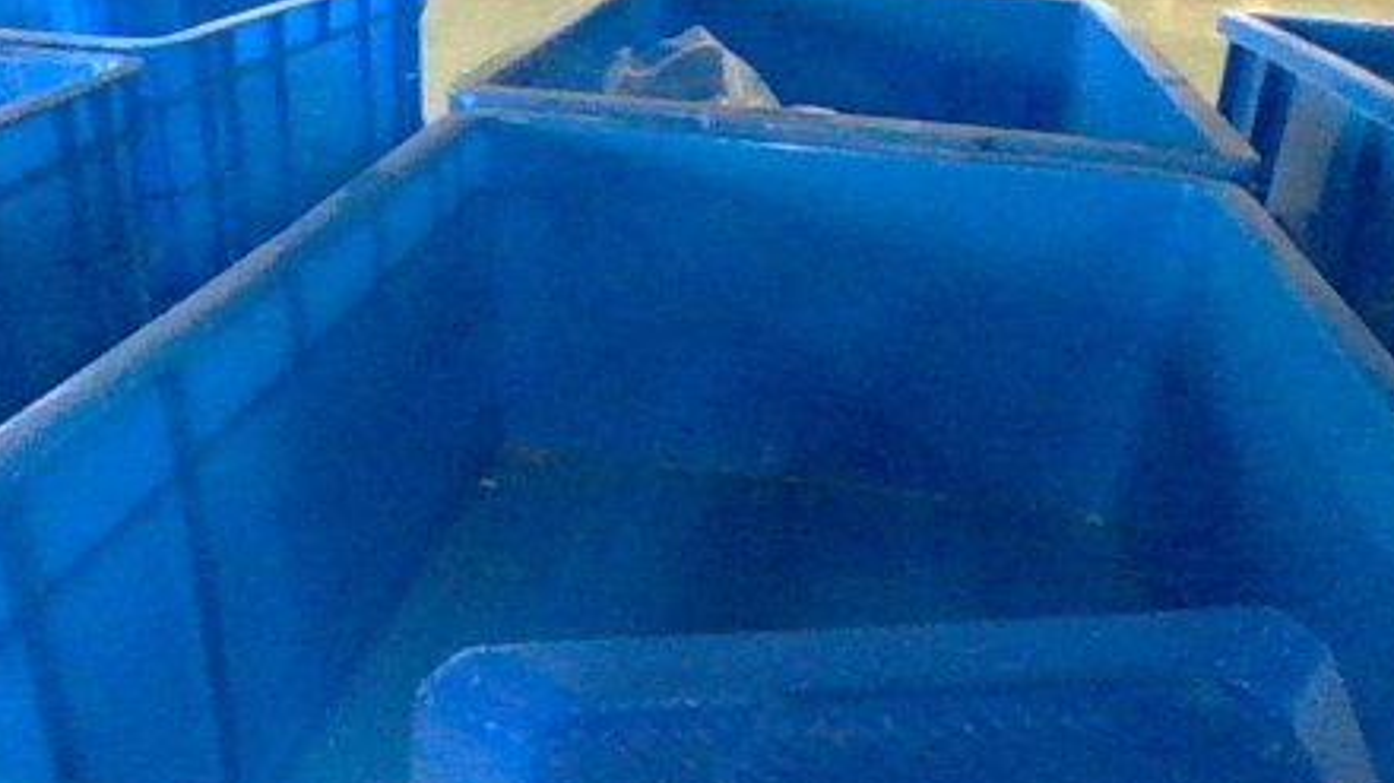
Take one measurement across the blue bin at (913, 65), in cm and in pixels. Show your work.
Real span ≈ 34.0 cm
Opposite edges: (543, 31), (1196, 92)
Span in pixels = √((1196 − 543)² + (92 − 31)²) = 656 px
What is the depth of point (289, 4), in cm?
75.8
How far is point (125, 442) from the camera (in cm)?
28.5
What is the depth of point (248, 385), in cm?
34.0
